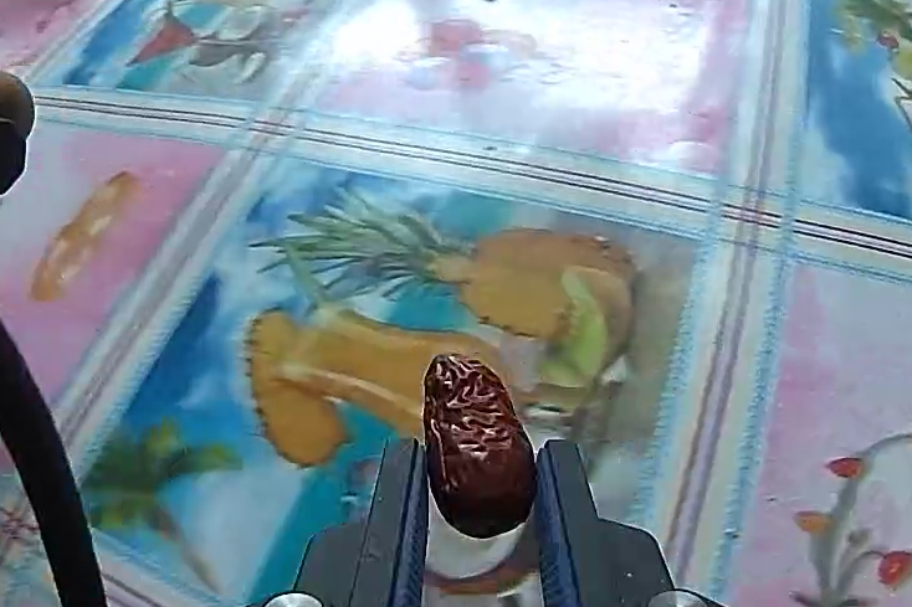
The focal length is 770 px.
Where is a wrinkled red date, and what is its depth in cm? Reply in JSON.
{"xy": [476, 446], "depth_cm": 12.1}
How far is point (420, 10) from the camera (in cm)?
27.3
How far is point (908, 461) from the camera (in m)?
0.147
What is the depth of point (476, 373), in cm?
13.4
